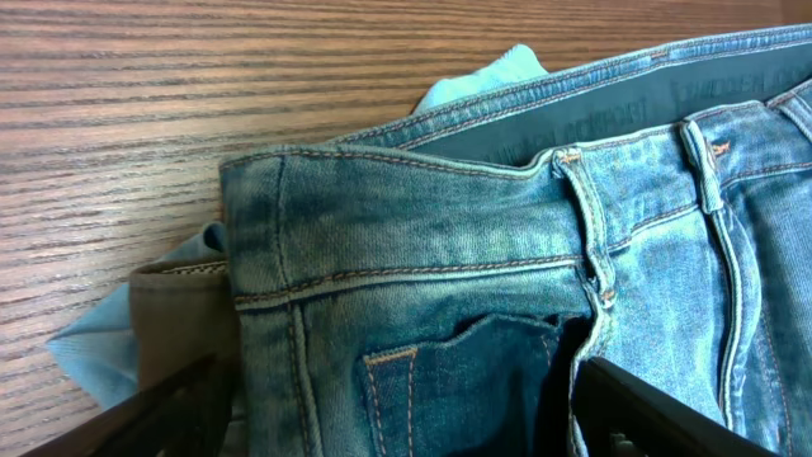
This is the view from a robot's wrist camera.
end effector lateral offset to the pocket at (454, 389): 13 millimeters to the right.
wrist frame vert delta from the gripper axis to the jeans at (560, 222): 22 millimeters up.
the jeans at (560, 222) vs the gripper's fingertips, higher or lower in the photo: Higher.
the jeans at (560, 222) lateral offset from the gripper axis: 47 millimeters to the right.
